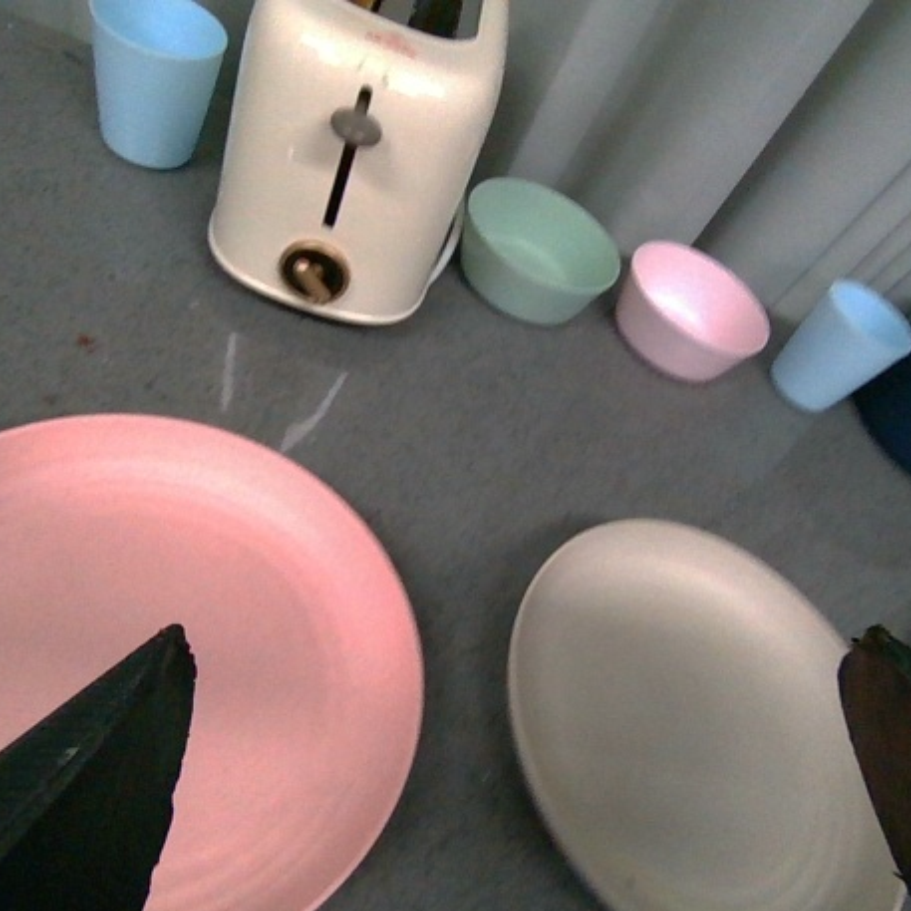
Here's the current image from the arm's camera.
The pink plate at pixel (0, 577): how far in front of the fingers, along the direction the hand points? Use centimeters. approximately 18.6 centimeters
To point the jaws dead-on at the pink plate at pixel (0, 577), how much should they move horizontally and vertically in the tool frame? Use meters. left 0.192 meters, down 0.124 meters
